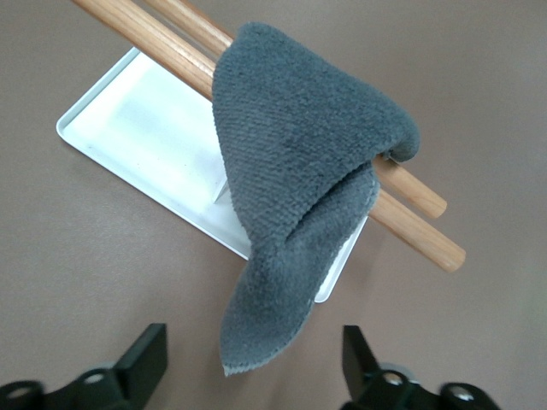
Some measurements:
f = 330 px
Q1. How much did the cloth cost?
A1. The photo can't show that.

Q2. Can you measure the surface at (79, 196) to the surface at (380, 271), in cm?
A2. ~24.8 cm

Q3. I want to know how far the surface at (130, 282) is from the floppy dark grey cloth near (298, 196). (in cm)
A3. ~17.2 cm

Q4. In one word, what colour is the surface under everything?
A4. Brown

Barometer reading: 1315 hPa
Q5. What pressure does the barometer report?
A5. The barometer reports 1315 hPa.

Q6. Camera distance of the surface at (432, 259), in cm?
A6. ~15.9 cm

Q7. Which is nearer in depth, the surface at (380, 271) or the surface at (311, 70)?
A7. The surface at (311, 70)

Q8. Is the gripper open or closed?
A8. It's open.

